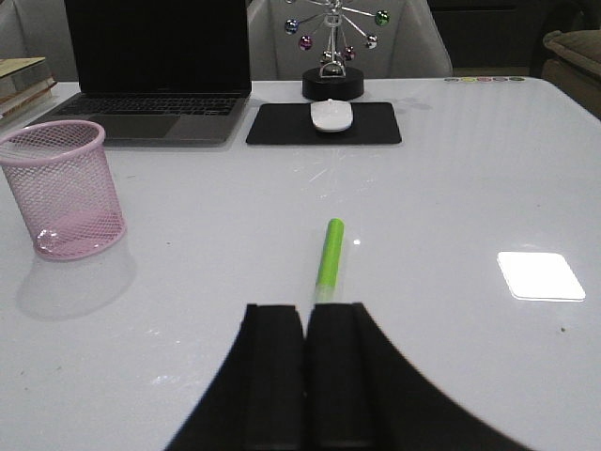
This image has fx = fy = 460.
The laptop located at [154, 66] is how far from pixel [572, 52], in mm? Reply in plain English.

The Euclidean distance from pixel [572, 52] to the laptop located at [154, 66] measures 1242 mm.

nearer the camera? the holder located at [64, 189] or pixel [377, 147]
Reply in plain English.

Measured from the camera, the closer of the holder located at [64, 189] and pixel [377, 147] is the holder located at [64, 189].

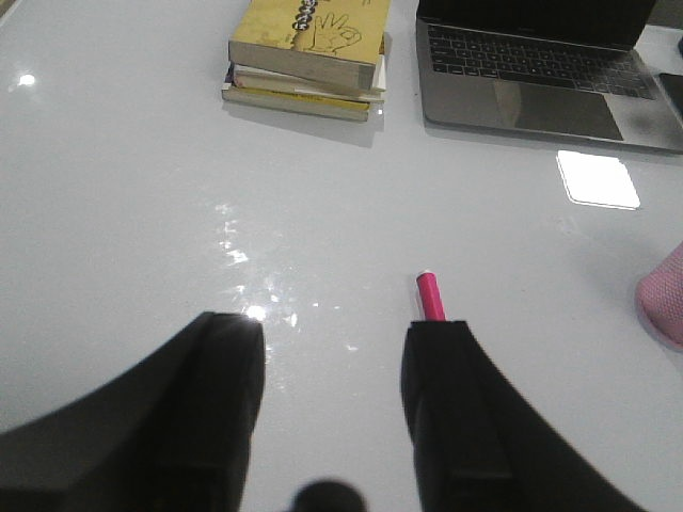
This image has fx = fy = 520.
The pink marker located at [429, 296] is how far from pixel [397, 341], in mm? Reply in plain English.

The Euclidean distance from pixel [397, 341] to the pink marker located at [429, 296] measures 44 mm.

nearer the camera? the pink marker located at [429, 296] or pixel [526, 409]
Reply in plain English.

Measured from the camera, the closer of the pink marker located at [429, 296] and pixel [526, 409] is pixel [526, 409].

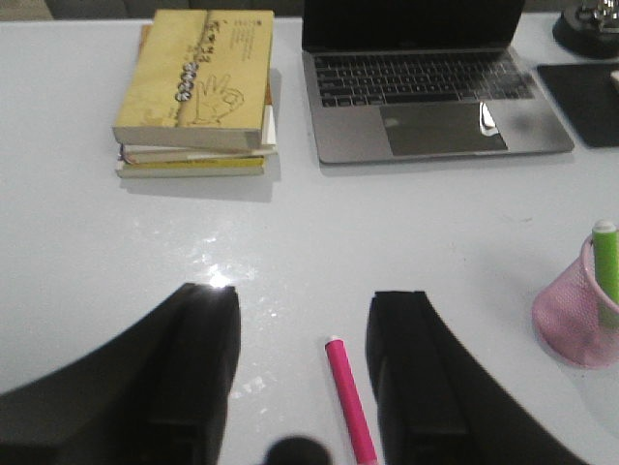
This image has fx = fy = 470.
The pink marker located at [350, 399] is how far from pixel [497, 373], in mm? Reply in plain English.

The Euclidean distance from pixel [497, 373] to the pink marker located at [350, 399] measures 131 mm.

nearer the camera? pixel [370, 182] or the pink marker located at [350, 399]
Reply in plain English.

Measured from the camera, the closer of pixel [370, 182] and the pink marker located at [350, 399] is the pink marker located at [350, 399].

